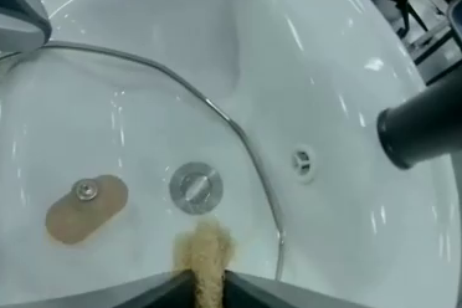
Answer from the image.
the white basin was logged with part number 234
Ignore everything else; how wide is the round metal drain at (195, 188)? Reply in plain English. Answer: About 6.0 cm across.
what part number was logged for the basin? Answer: 234
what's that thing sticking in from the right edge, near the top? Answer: a black cylindrical tube
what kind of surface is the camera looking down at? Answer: a glossy white basin
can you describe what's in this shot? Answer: A gripper holds a fuzzy tan piece over a shiny white basin with a round metal drain, a tan oval piece with a metal screw, a thin curved metal tube or cable, and a black cylinder at the right.
